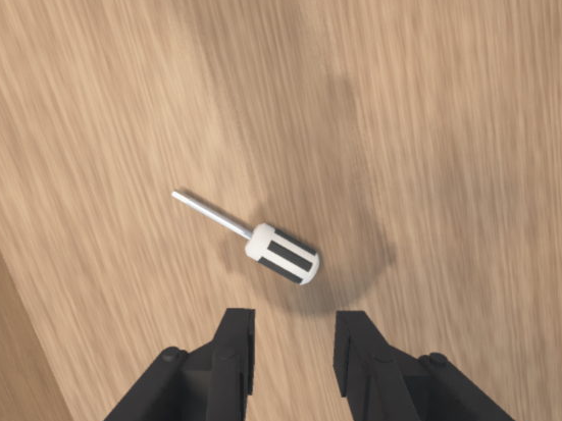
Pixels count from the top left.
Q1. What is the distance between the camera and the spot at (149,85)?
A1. Roughly 192 millimetres.

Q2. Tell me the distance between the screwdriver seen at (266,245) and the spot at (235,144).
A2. Best guess: 65 millimetres.

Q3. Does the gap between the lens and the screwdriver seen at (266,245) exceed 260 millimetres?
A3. No

